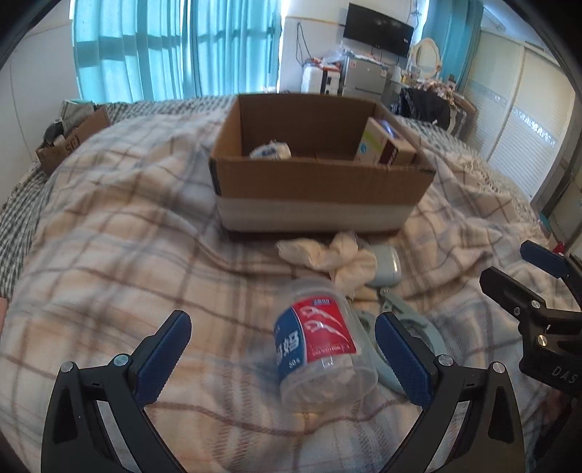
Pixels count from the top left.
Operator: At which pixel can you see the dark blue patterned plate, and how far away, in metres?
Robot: No dark blue patterned plate in view, so I can't say.
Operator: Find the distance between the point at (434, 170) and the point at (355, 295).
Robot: 0.149 m.
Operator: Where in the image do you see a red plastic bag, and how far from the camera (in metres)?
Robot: I don't see a red plastic bag.
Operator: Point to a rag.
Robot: (326, 255)
